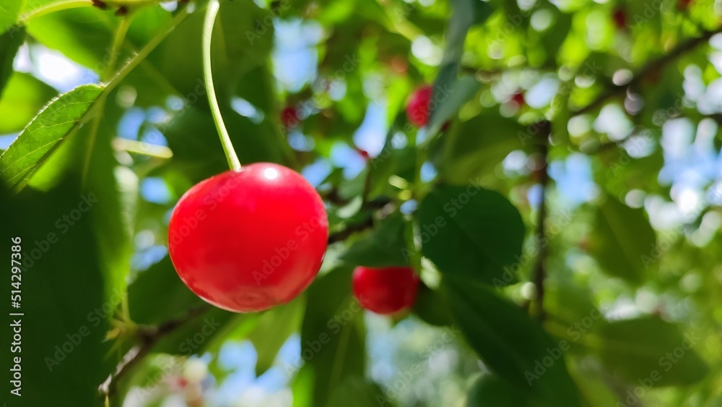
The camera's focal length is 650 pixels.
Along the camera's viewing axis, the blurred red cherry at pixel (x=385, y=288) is 7.9 in out.
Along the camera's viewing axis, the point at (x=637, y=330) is 8.5 in out.
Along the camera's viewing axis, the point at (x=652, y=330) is 8.5 in out.
